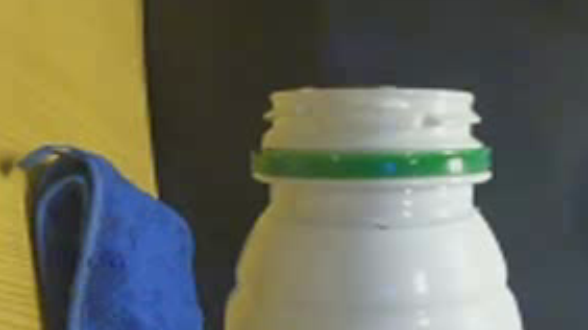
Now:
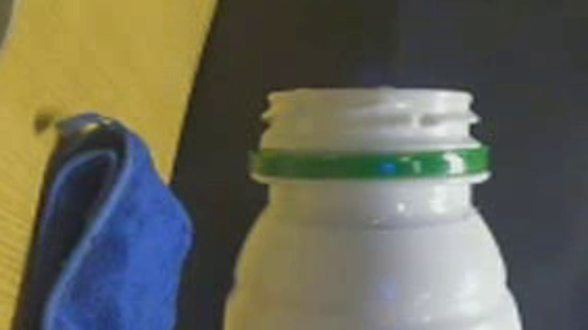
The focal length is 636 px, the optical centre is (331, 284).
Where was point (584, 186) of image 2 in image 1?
[552, 100]
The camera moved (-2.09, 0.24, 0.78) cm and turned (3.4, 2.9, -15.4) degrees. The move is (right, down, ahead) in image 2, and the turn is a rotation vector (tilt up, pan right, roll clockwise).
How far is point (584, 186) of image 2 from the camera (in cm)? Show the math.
In image 1: (552, 100)
Lens distortion: too large to triangulate
Estimated depth ≈ 45.2 cm
